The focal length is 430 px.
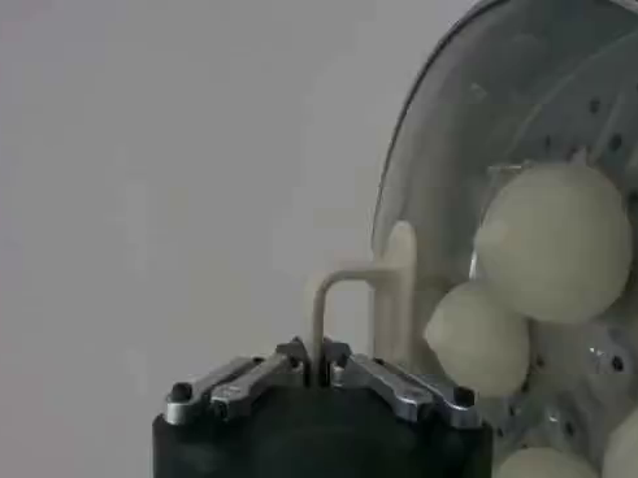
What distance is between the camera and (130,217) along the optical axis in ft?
1.546

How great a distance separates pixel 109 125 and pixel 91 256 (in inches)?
5.85

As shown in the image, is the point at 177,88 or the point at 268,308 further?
the point at 268,308

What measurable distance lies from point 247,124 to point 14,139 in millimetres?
252

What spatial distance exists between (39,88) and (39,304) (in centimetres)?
24.0

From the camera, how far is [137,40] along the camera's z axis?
446mm

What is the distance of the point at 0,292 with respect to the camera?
45.9 centimetres

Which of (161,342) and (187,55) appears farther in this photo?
(161,342)

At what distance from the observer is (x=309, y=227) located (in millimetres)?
504

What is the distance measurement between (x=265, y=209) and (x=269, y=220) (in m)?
0.013

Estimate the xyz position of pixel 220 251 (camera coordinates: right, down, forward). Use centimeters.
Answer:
(-11.6, 1.4, 49.3)

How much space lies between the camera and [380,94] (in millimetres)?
493

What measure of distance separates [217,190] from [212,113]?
0.085 meters

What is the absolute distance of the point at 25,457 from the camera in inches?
19.37

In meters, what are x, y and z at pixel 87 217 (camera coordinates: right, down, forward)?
(-0.261, -0.024, 0.464)

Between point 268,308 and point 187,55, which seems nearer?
point 187,55

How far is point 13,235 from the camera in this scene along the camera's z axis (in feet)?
1.486

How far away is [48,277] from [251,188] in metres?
0.252

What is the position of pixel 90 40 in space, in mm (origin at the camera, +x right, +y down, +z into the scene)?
(-244, -212, 439)

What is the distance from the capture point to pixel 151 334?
1.622 feet

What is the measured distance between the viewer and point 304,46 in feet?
1.556
